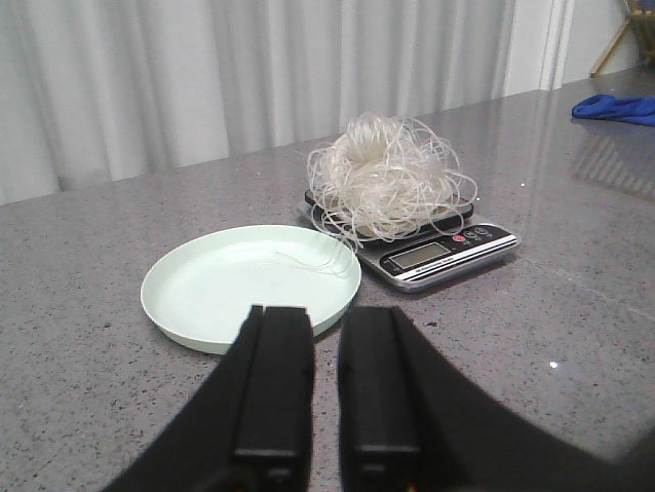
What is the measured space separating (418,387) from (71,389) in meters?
0.33

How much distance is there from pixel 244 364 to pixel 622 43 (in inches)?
58.99

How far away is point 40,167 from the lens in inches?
25.68

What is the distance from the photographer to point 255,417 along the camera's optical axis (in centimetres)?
7.7

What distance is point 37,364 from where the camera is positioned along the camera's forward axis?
0.37 meters

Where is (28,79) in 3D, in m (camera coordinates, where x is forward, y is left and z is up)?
(0.613, 0.366, 0.204)

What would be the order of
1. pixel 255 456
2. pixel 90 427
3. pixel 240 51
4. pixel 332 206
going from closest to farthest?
pixel 255 456 < pixel 90 427 < pixel 332 206 < pixel 240 51

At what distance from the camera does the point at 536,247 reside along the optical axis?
19.82 inches

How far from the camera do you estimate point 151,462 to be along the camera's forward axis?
0.07 m

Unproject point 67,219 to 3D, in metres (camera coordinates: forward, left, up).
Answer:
(0.590, 0.303, 0.031)

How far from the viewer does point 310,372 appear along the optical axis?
9.1cm

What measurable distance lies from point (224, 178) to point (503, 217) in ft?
1.22

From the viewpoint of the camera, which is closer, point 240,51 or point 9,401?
point 9,401

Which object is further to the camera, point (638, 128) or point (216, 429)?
point (638, 128)

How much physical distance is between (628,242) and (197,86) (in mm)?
581

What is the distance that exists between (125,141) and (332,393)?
518 millimetres

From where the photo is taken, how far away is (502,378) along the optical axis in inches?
13.57

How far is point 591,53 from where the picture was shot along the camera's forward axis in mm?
1214

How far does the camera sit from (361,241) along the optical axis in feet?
1.52

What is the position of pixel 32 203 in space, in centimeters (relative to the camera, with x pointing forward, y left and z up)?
(63.3, 36.9, 5.3)

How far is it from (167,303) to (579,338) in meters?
0.32

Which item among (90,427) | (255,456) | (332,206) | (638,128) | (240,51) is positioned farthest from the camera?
(638,128)

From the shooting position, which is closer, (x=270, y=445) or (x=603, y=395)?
(x=270, y=445)
